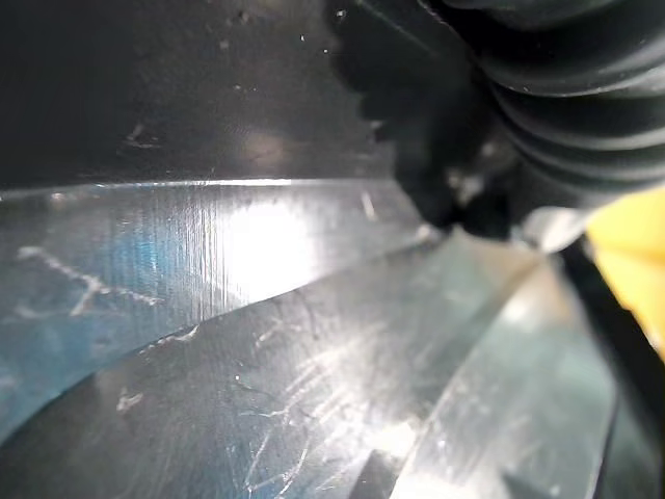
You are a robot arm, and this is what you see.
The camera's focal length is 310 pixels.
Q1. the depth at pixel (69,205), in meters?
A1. I'd estimate 0.097 meters.

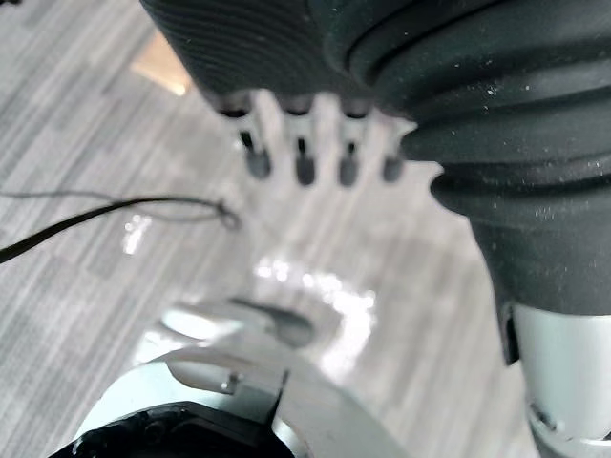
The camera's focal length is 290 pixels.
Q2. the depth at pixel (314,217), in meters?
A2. I'd estimate 0.633 meters.

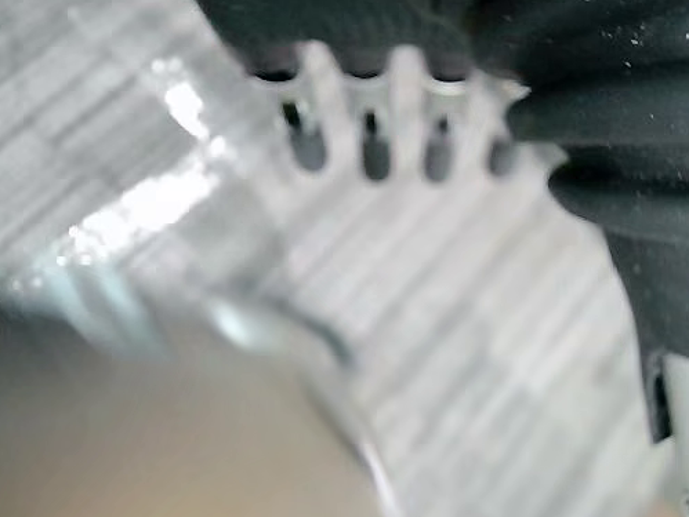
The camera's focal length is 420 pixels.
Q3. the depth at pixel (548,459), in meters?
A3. I'd estimate 0.715 meters.

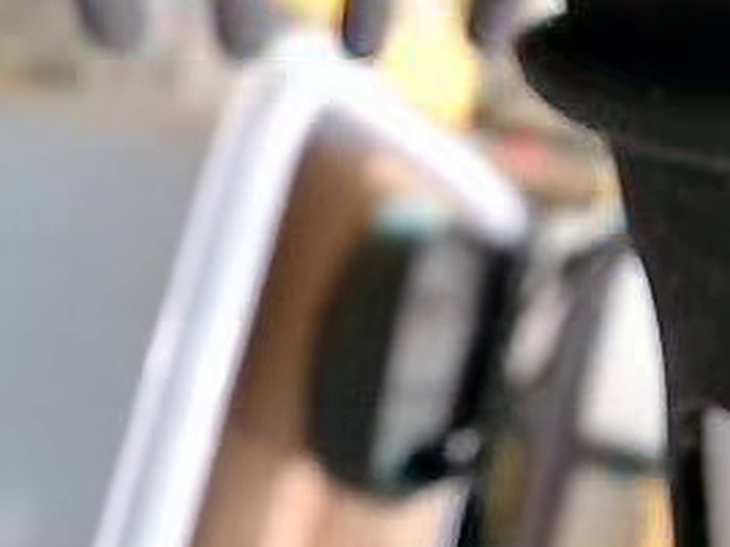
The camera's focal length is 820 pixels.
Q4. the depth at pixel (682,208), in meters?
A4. I'd estimate 0.074 meters.

